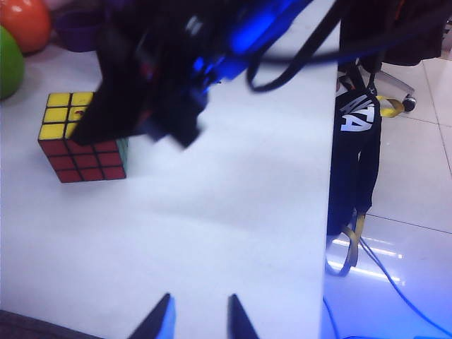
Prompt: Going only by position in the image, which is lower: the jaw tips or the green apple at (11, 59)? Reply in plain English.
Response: The jaw tips are lower in the image.

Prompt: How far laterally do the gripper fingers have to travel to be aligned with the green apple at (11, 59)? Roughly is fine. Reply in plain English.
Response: The TCP must translate sideways to align with the green apple at (11, 59), by 22 centimeters to the left.

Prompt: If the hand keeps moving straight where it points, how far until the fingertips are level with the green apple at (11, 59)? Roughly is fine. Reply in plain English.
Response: The axial distance from the jaws to the green apple at (11, 59) is 28 centimeters.

